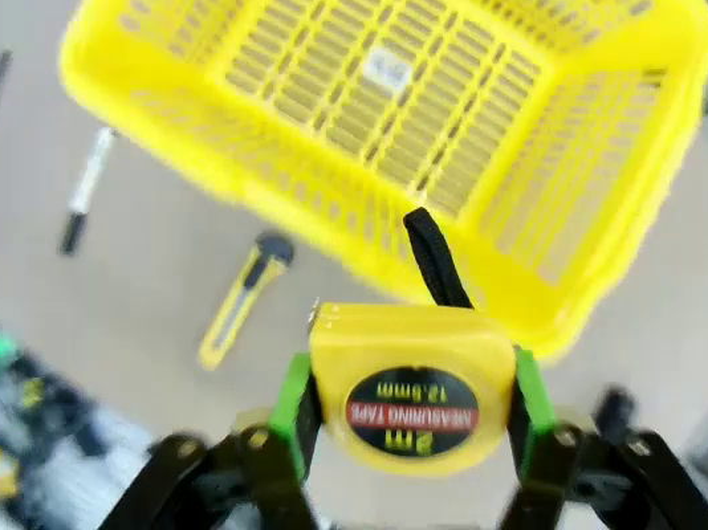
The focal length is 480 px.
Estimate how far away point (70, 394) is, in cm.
55.9
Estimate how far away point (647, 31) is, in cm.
29.7
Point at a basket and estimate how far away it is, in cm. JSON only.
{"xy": [345, 60], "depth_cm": 41.0}
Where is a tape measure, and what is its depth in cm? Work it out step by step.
Pixel: (415, 380)
Endpoints: (317, 388), (511, 392)
Size in pixels = √((511 − 317)² + (392 − 388)²) = 194 px
Real size ≈ 5.2 cm
Distance = focal length × real size / size in pixels = 480 × 5.2 / 194 = 12.9 cm
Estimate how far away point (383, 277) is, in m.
0.253
